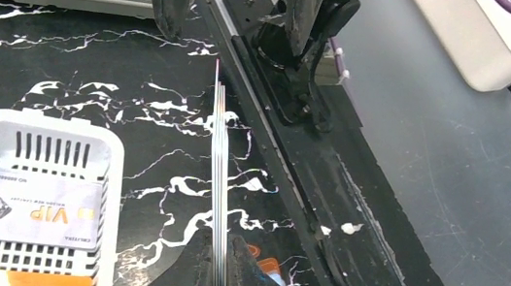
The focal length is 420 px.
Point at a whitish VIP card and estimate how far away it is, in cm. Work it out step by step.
Position in the image: (40, 207)
Endpoints: (33, 243), (41, 173)
Size in the image = sqrt((41 - 33)^2 + (243 - 173)^2) = 70 px
Physical size ≈ 5.6 cm
Distance from the camera = focal length * physical size / size in the image = 420 * 5.6 / 70 = 33.6 cm
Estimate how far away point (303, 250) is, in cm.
40.8
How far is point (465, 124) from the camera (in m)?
0.612
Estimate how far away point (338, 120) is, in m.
0.507
